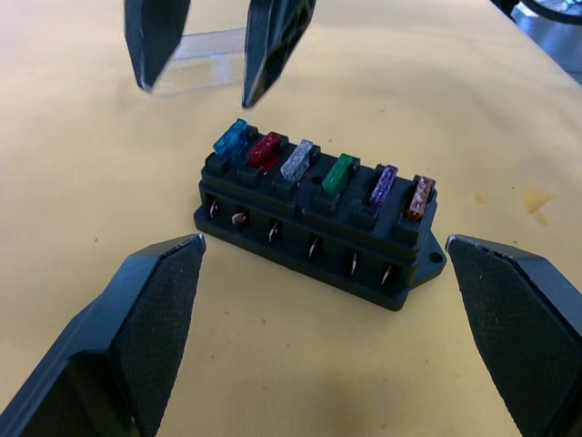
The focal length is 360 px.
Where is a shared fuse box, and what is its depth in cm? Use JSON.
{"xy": [338, 220], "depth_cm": 13.0}
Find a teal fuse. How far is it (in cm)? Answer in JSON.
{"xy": [233, 141], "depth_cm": 15.0}
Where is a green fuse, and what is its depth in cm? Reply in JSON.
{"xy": [334, 184], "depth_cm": 13.3}
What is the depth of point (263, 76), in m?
0.127
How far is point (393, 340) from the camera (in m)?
0.129
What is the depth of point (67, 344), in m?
0.057
